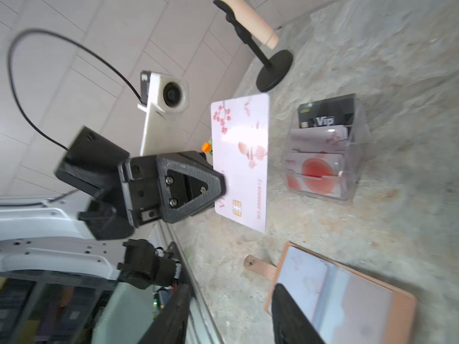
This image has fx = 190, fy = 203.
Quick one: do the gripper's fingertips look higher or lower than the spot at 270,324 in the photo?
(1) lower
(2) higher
2
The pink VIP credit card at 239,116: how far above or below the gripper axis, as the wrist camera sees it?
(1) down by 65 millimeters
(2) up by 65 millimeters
2
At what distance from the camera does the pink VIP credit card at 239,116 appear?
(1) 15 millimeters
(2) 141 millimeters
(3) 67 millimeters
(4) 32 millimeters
2
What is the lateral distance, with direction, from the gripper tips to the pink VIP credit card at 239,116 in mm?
right by 7 millimeters
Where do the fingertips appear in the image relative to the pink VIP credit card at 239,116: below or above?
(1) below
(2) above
1
